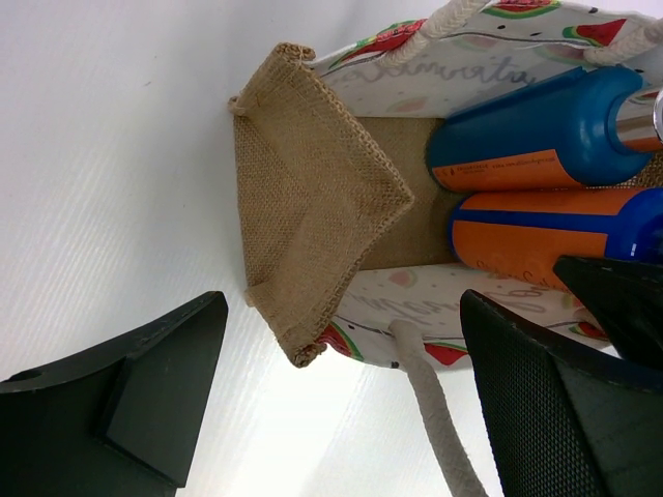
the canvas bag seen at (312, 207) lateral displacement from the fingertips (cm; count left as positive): +1.5
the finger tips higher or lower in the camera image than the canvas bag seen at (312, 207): lower
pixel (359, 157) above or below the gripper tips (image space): above
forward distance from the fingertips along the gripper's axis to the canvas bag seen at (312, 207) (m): 0.078
